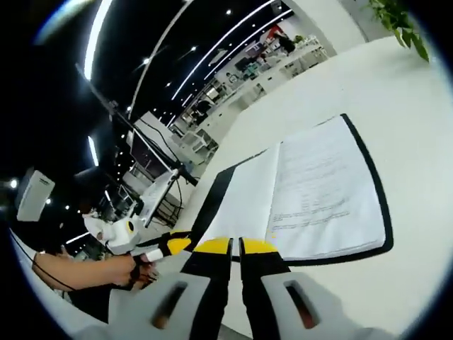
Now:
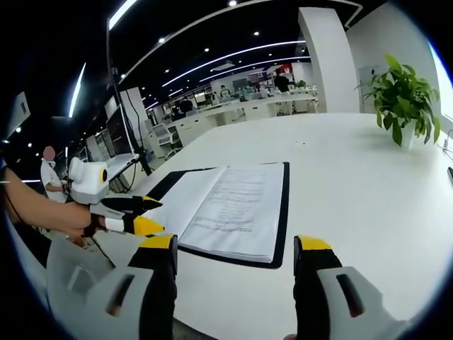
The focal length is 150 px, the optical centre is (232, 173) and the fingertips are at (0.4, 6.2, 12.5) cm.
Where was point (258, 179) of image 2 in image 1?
[324, 144]
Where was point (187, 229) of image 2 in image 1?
[268, 236]
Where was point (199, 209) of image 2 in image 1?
[273, 205]
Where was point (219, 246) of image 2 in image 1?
[317, 247]
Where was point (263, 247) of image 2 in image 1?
[371, 229]
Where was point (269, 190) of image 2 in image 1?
[344, 151]
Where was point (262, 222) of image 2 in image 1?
[358, 196]
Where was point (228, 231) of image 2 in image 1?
[322, 223]
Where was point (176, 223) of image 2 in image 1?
[251, 232]
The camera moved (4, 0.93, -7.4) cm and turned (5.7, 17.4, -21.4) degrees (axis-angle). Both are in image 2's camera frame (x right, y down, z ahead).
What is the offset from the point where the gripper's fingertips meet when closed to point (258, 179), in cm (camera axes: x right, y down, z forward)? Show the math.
Match in image 1: (324, 144)
Lens distortion: too large to triangulate
Depth by eye ≈ 38.2 cm
Right of the camera ≈ 6.8 cm
Down from the camera ≈ 1.7 cm
From the fingertips = (right, down, depth) − fingertips = (6.8, 1.7, 38.2) − (0.4, 6.2, 12.5) = (6.4, -4.5, 25.7) cm
Would closing now pinch that exact spot? no
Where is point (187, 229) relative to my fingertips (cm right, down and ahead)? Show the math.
Match in image 1: (268, 236)
Lens distortion: small
Corrected for the turn = (268, 236) rotated by (-5.7, -17.4, 21.4) degrees = (194, 255)
Shift in y = 255 − 229 = 26 px
Pixels from centre = 255 − 173 = 82 px
Depth = (focal length × move down − pixels from centre × move ahead) / shift = (150 × 0.93 − 82 × (-7.4)) / 26 = (139.5 − (-606.8)) / 26 = 746.3 / 26 = 28.7 cm
Right of the camera ≈ -9.3 cm
Down from the camera ≈ 11.7 cm
From the fingertips = (right, down, depth) − fingertips = (-9.3, 11.7, 28.7) − (0.4, 6.2, 12.5) = (-9.7, 5.5, 16.2) cm
Would closing now pinch that exact spot? no
